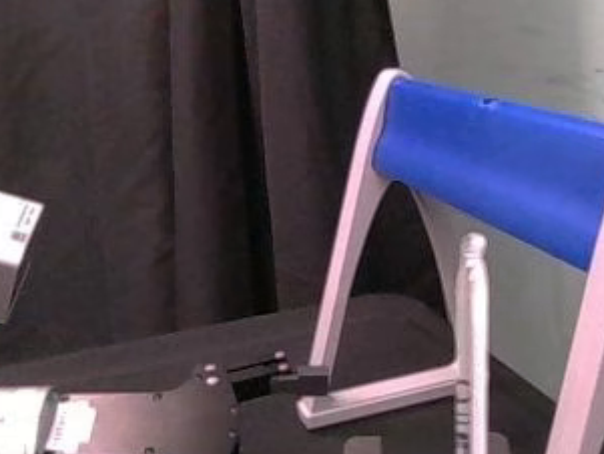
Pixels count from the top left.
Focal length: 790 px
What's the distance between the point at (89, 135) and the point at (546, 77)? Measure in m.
0.68 meters
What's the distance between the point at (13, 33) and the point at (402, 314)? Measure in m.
0.76 meters
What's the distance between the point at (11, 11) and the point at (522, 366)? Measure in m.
0.94 meters
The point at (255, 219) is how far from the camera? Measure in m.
1.14 meters
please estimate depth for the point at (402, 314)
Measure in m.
0.83 meters
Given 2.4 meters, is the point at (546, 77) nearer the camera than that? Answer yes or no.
yes
